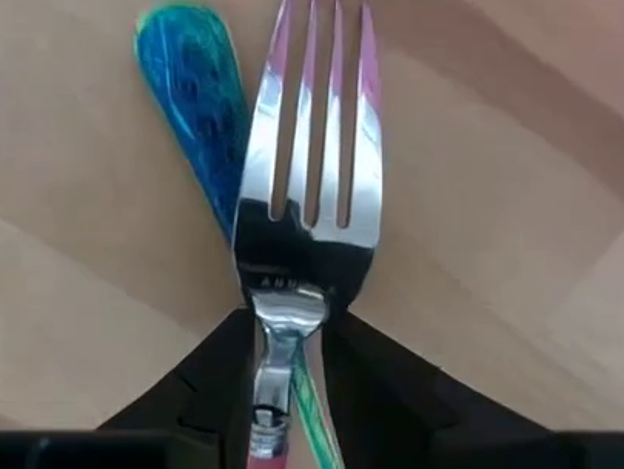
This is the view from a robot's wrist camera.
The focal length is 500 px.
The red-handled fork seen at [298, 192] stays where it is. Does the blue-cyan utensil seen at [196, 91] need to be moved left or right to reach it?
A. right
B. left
A
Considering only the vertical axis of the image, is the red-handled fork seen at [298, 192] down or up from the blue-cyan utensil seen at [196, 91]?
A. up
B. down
B
